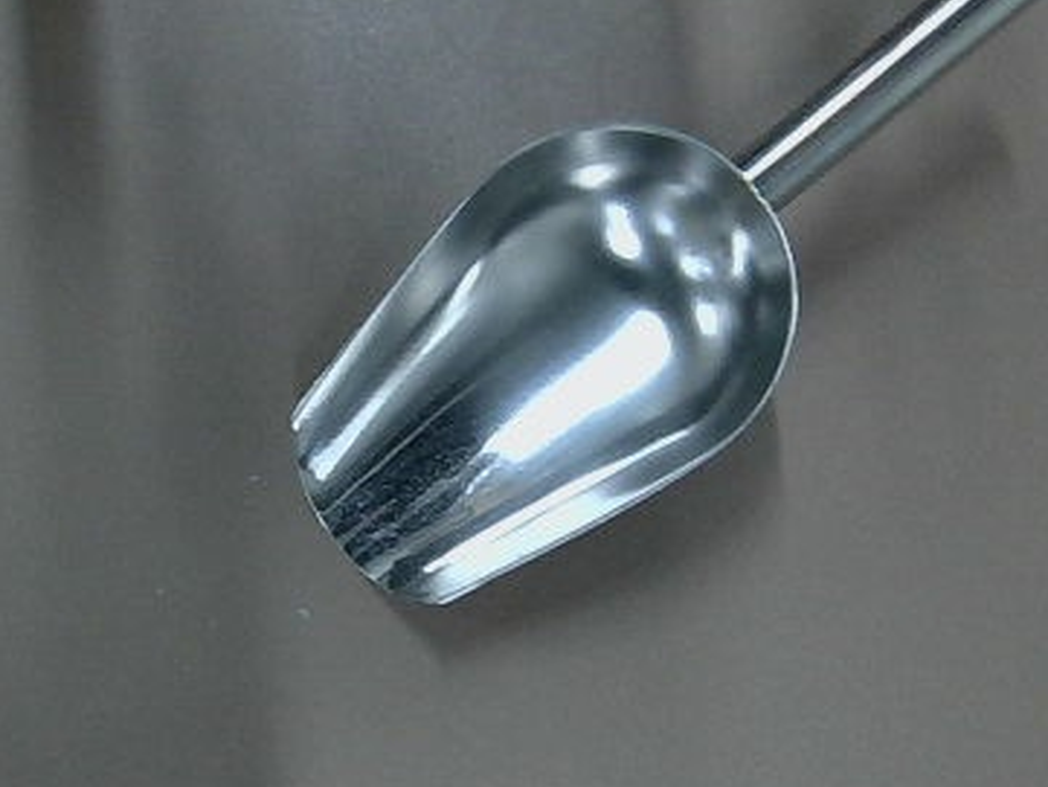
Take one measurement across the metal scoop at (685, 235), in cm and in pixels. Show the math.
Real size ~ 7.9 cm
Endpoints: (586, 129), (789, 348)
Apparent size = sqrt((789 - 586)**2 + (348 - 129)**2) = 299 px
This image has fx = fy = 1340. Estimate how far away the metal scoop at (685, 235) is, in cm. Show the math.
Distance = focal length * real size / apparent size = 1340 * 7.9 / 299 = 35.4 cm
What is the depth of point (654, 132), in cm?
35.2
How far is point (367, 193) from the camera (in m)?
0.405
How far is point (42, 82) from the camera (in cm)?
41.7
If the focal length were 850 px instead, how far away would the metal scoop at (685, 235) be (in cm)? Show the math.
Distance = focal length * real size / apparent size = 850 * 7.9 / 299 = 22.5 cm
